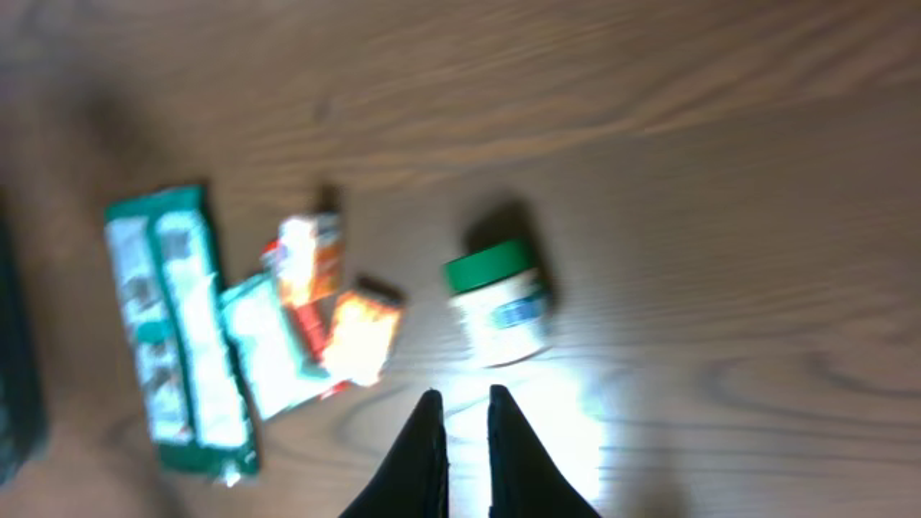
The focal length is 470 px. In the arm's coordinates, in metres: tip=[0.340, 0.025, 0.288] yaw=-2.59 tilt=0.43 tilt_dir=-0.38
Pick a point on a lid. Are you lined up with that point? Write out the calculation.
Lid: at (487, 266)
Spot straight below the gripper: (554, 268)
Gap right in the picture ≈ -0.044 m
Gap up in the picture ≈ 0.006 m
Picture right, in the arm's axes = (cos(yaw), sin(yaw)) = (cos(-2.59), sin(-2.59)) = (-0.852, -0.524)
Picture up, in the arm's axes = (-sin(yaw), cos(yaw)) = (0.524, -0.852)
Move = gap right * picture right + gap up * picture up = -0.044 * (-0.852, -0.524) + 0.006 * (0.524, -0.852) = (0.041, 0.018) m
Target = tip + move = (0.340, 0.025) + (0.041, 0.018) = (0.381, 0.043) m
Length of the move = sqrt(0.041^2 + 0.018^2) = 0.045 m
Lined up (within 0.02 m)? 0.045 >= 0.02, so no
